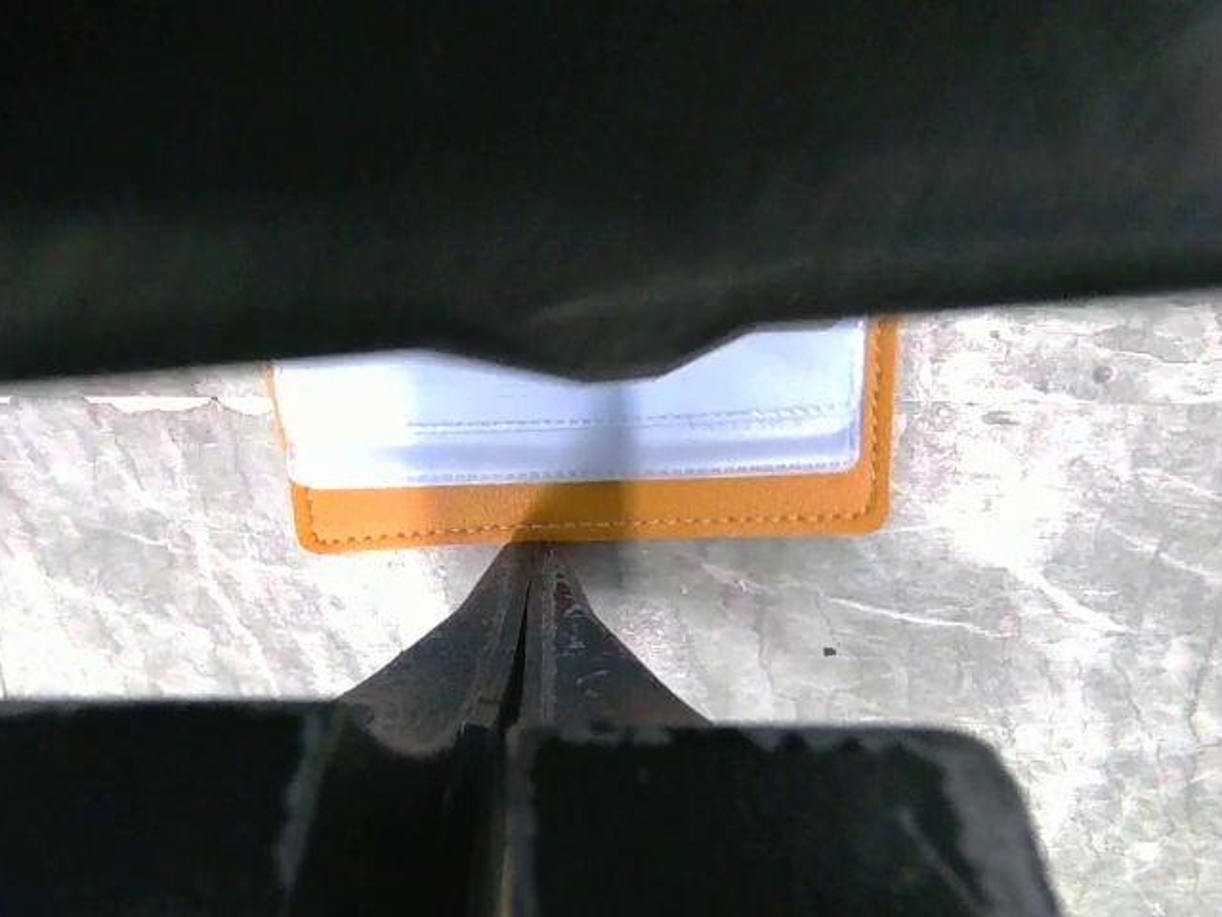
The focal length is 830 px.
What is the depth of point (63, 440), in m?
0.159
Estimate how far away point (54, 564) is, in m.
0.169
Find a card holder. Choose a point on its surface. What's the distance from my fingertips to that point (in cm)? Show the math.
Where the fingertips would meet: pixel (536, 560), depth ≈ 14.9 cm
Card holder: pixel (451, 449), depth ≈ 13.9 cm
Forward = object depth - fingertip depth = 13.9 - 14.9 = -1.0 cm
Right of the fingertips ≈ -1.4 cm
Down from the fingertips ≈ -2.0 cm
Straight-line distance = sqrt(forward^2 + right^2 + down^2) = sqrt((-1.0)^2 + (-1.4)^2 + (-2.0)^2) = 2.6 cm
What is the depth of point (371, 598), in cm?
16.1
